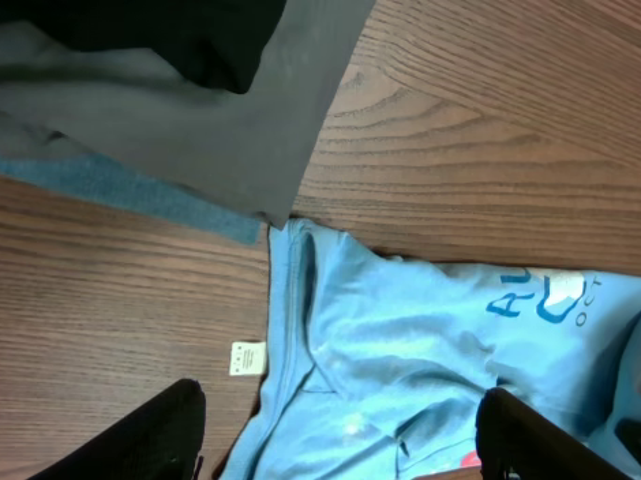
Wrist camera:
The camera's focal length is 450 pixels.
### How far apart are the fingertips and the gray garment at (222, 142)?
roughly 135 millimeters

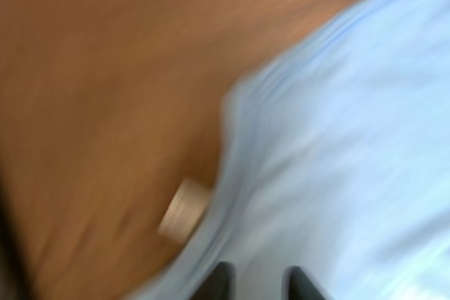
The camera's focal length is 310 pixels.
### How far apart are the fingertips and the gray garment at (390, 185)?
roughly 141 millimeters

